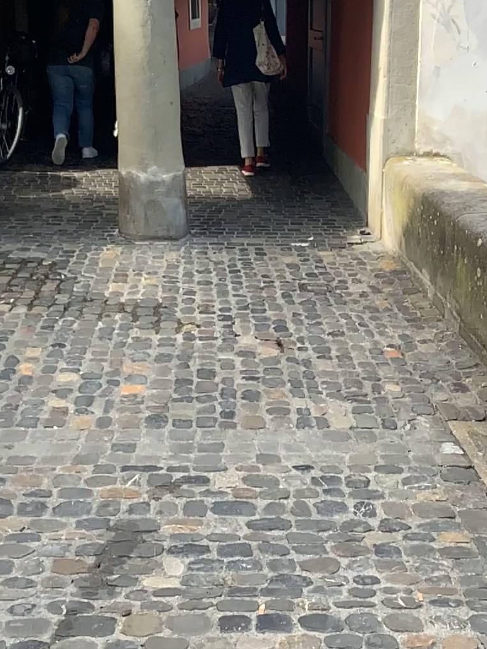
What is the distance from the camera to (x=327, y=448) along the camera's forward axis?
3.76 metres

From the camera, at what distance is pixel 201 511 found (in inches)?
130

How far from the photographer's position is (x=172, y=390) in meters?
4.22

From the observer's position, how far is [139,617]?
2.73 m

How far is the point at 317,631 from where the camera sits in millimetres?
2681

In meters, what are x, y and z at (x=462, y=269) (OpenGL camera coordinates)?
(1.03, 0.26, -4.78)

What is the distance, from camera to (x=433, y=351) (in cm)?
483

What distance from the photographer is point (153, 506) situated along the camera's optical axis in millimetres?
3321

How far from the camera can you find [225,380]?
432 cm

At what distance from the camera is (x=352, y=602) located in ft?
9.25
